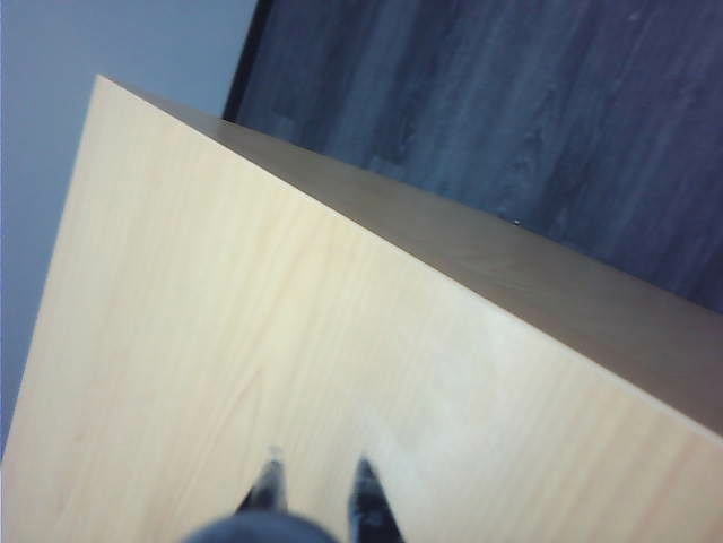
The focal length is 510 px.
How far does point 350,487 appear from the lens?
0.690 feet

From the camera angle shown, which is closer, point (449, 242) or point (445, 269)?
point (445, 269)

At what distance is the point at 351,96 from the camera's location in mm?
1438

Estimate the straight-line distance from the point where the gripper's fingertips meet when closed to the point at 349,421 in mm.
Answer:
123

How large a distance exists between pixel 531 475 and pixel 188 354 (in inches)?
8.97

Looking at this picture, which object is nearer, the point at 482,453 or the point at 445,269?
the point at 482,453

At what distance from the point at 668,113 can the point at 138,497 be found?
956 mm

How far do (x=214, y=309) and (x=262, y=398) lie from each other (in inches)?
2.79

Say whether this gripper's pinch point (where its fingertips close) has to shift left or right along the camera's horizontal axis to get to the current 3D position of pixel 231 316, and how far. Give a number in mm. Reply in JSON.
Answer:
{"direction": "left", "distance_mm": 68}

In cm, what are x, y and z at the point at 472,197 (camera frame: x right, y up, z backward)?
(23.0, 15.9, -112.6)

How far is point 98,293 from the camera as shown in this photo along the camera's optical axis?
17.13 inches

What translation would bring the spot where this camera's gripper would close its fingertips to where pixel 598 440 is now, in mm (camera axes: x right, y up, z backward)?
(75, -11, -52)

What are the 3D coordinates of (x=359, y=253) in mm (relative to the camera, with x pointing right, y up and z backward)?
(-4, 7, -224)

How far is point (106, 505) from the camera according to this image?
0.376m

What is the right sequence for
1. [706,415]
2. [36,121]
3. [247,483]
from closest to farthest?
[706,415] → [247,483] → [36,121]

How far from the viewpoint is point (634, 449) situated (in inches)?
5.53

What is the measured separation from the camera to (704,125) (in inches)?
33.32

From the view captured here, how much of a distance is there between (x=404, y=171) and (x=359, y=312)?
3.565ft

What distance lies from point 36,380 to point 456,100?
0.992 meters

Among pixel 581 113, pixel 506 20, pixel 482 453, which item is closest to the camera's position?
pixel 482 453

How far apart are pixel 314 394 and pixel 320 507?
0.504 ft

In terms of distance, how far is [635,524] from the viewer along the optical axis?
138 mm

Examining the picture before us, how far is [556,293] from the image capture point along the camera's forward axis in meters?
0.281

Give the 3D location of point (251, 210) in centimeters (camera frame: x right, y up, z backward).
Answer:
(-6.5, 3.3, -28.8)

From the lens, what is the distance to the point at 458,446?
179mm

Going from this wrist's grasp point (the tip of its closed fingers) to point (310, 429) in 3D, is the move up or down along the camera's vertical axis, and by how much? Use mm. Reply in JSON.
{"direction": "down", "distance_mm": 35}
